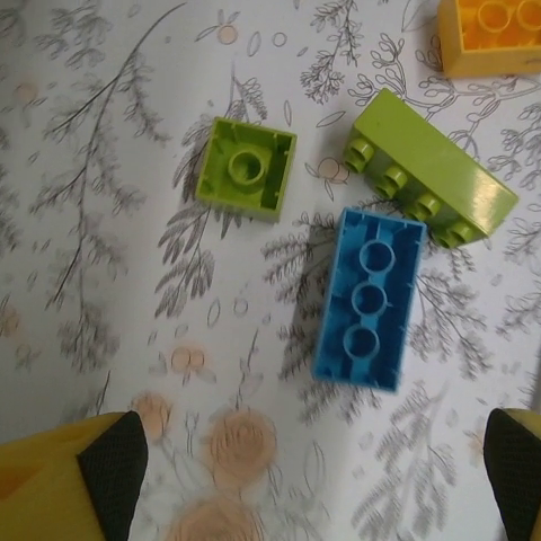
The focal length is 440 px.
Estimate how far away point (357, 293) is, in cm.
16.6
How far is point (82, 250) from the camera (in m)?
0.181
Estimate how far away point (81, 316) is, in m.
0.179
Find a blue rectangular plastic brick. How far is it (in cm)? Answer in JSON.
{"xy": [370, 298], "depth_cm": 16.5}
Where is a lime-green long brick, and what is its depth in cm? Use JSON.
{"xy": [432, 170], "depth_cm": 15.6}
